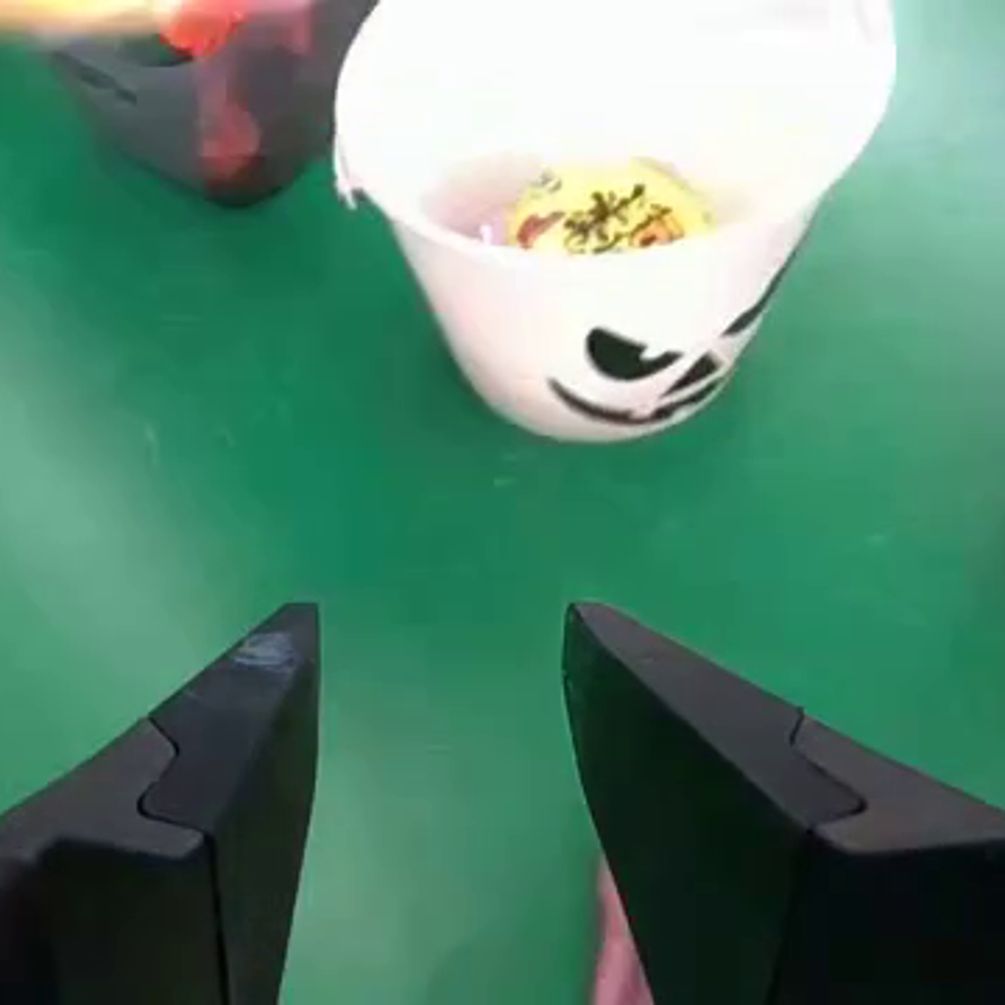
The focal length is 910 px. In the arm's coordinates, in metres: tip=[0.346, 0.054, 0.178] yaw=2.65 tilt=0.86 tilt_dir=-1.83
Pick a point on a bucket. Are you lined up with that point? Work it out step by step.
Bucket: pixel (607, 210)
Going straight down, the gripper lands at: (573, 833)
Offset right in the picture ~ 0.032 m
Offset up in the picture ~ 0.196 m
Picture right, in the arm's axes = (cos(yaw), sin(yaw)) = (cos(2.65), sin(2.65)) = (-0.882, 0.472)
Picture up, in the arm's axes = (-sin(yaw), cos(yaw)) = (-0.472, -0.882)
Move = offset right * picture right + offset up * picture up = 0.032 * (-0.882, 0.472) + 0.196 * (-0.472, -0.882) = (-0.121, -0.158) m
Goal = tip + move = (0.346, 0.054) + (-0.121, -0.158) = (0.225, -0.104) m
Distance to move = sqrt((-0.121)**2 + (-0.158)**2) = 0.199 m
Lined up (within 0.02 m)? 0.199 >= 0.02, so no
